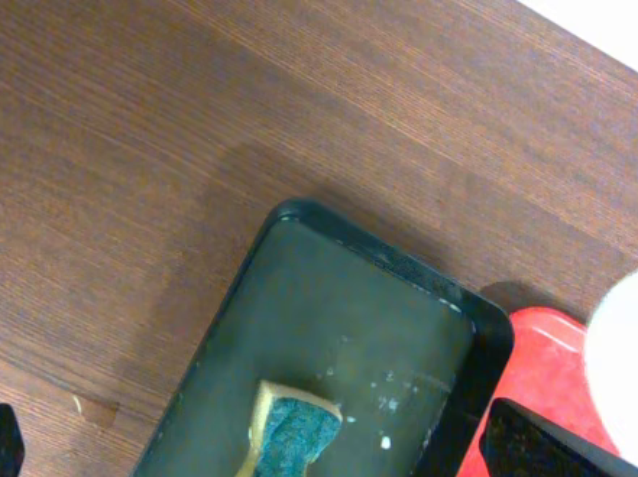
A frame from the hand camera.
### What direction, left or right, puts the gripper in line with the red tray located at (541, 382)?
right

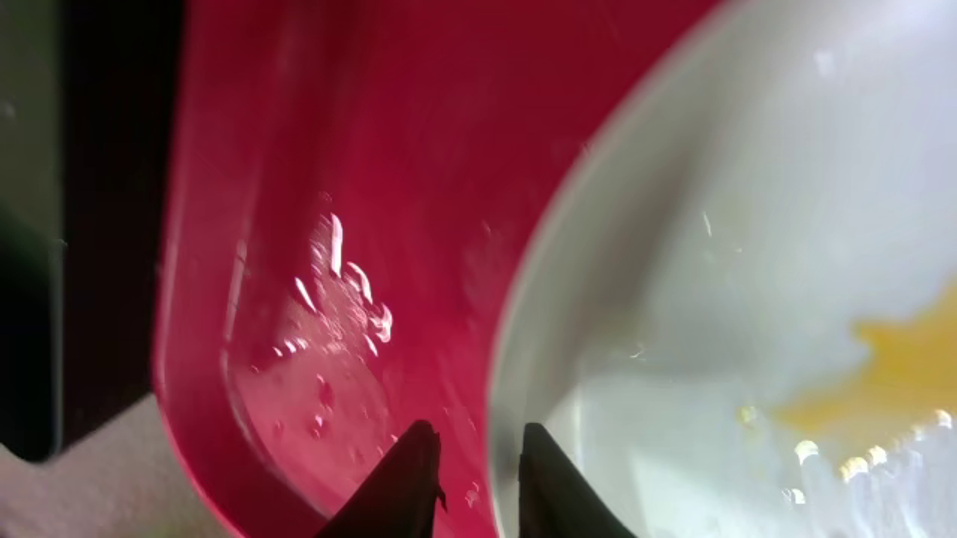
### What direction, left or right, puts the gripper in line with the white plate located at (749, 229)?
right

